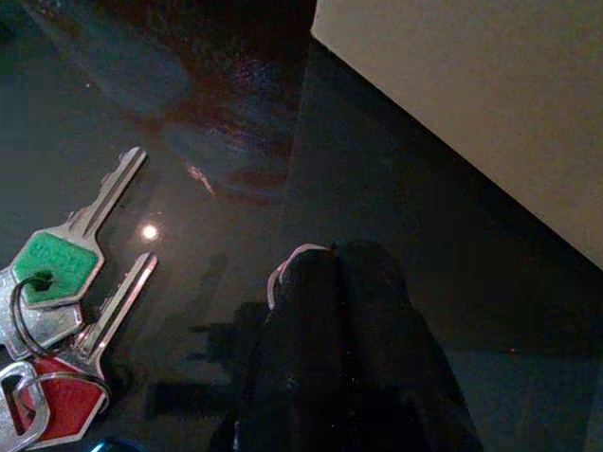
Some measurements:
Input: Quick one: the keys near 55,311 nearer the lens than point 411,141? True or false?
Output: true
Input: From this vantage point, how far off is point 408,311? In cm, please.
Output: ~6.9 cm
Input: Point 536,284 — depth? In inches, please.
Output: ~5.0 in
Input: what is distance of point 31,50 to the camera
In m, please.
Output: ~0.128 m
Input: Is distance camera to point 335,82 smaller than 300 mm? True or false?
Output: true
